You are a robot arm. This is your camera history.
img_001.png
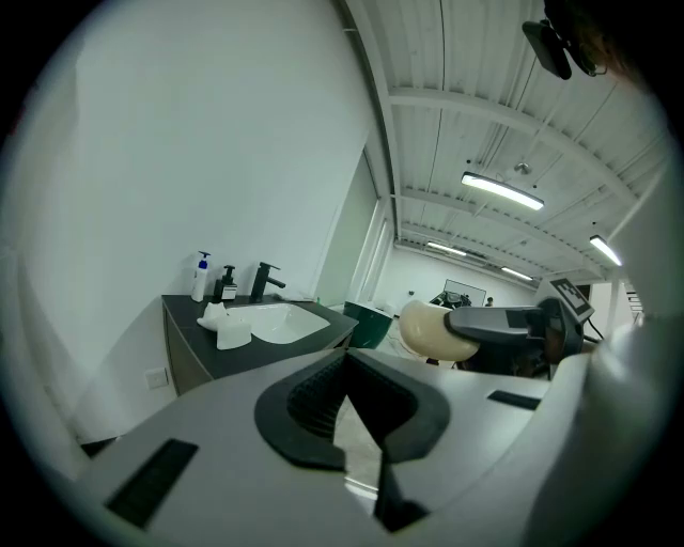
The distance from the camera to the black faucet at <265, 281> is 71cm.
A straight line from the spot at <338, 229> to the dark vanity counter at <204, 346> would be 162cm long.
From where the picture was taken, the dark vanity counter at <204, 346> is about 27cm away.
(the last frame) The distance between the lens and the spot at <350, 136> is 108cm.
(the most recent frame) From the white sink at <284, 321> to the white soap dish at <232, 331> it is 52cm.
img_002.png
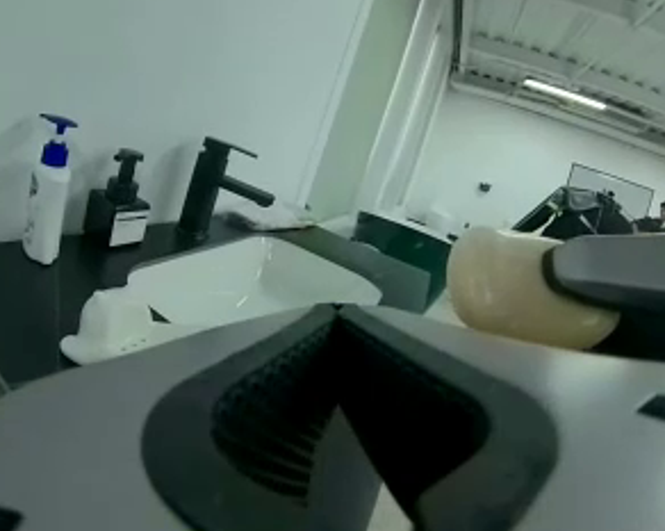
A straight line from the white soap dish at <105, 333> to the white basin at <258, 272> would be 50cm long.
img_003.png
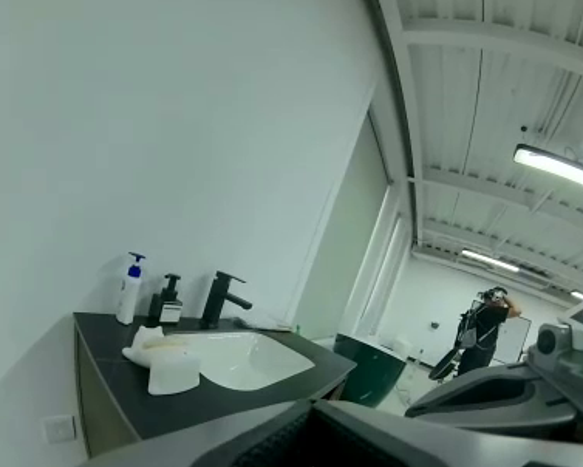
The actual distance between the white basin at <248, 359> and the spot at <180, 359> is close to 51cm.
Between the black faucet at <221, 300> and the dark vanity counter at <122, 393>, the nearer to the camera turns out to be the dark vanity counter.
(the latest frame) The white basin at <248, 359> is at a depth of 75cm.
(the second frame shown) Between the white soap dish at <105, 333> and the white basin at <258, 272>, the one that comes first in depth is the white soap dish.
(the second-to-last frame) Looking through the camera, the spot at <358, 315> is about 11cm away.
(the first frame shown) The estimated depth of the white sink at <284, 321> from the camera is 81cm.
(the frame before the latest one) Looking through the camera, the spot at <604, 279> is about 13cm away.
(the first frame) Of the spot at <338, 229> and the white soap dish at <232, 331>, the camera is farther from the spot at <338, 229>.
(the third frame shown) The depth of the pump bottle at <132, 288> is 49cm.
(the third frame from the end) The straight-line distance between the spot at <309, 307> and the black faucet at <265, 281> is 30cm.
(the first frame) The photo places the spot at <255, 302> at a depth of 67cm.
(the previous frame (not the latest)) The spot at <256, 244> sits 73cm from the camera.
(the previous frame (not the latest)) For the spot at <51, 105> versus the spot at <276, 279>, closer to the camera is the spot at <51, 105>.
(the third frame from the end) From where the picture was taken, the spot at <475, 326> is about 12cm away.
